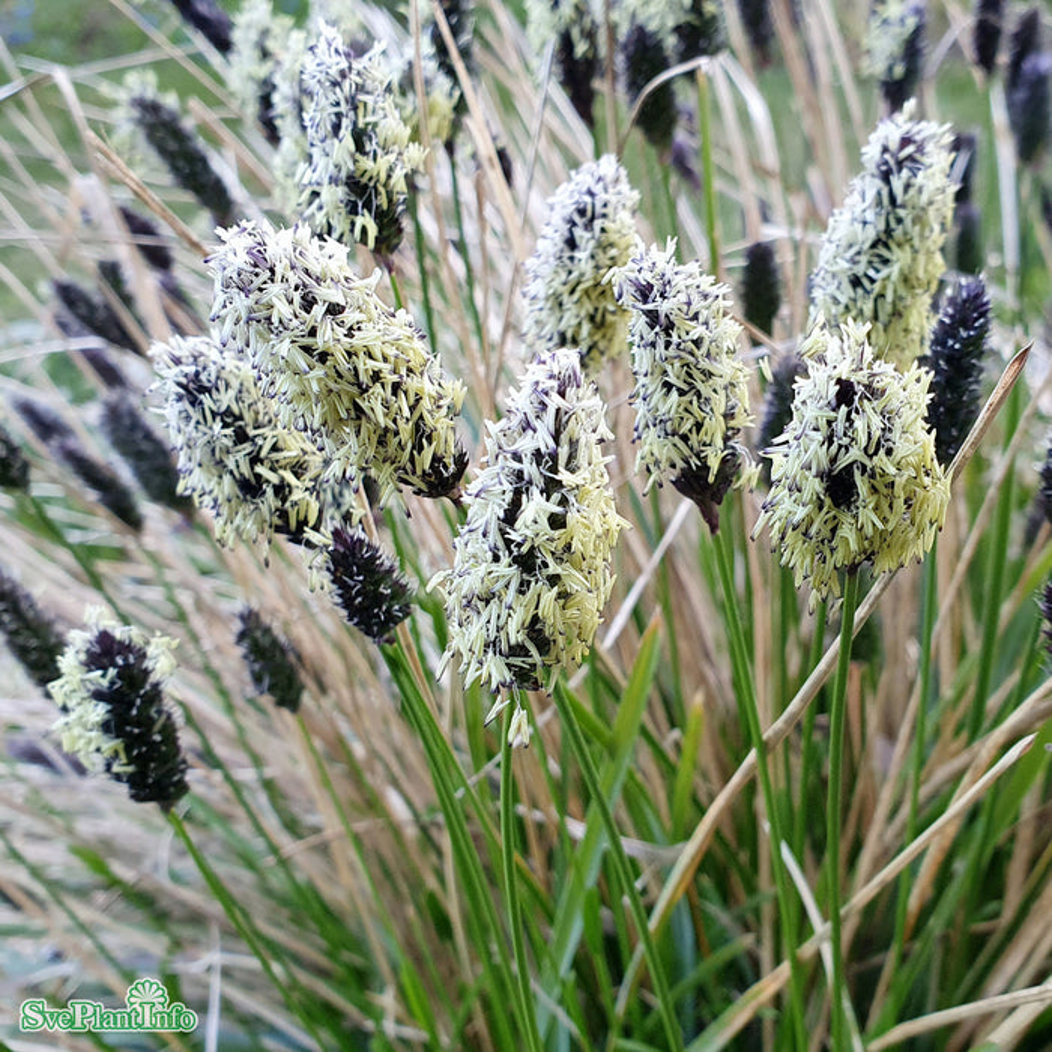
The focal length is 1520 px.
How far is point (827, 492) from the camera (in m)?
0.092
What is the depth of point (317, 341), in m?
0.092
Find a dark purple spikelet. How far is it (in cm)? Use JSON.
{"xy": [122, 711], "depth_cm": 11.5}
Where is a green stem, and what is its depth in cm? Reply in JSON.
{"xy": [244, 928], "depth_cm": 12.7}
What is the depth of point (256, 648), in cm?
12.8
